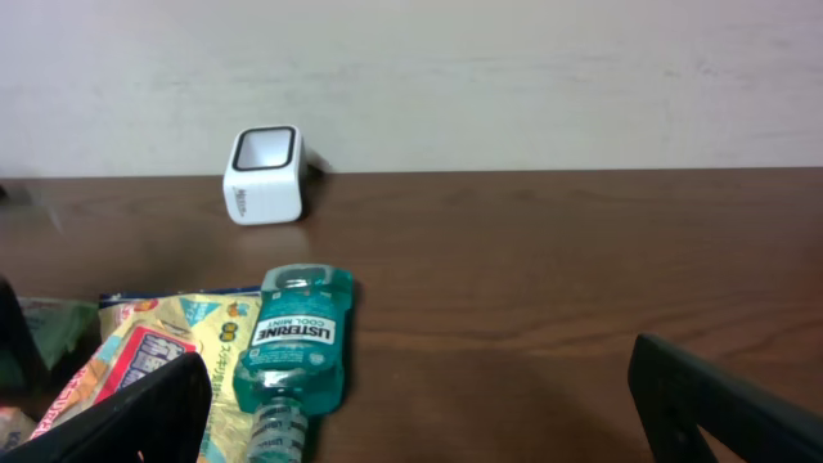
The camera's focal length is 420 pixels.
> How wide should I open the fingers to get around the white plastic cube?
94 mm
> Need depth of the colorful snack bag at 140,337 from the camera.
279 mm
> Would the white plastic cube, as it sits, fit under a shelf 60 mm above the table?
no
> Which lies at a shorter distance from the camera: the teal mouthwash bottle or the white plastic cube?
the teal mouthwash bottle
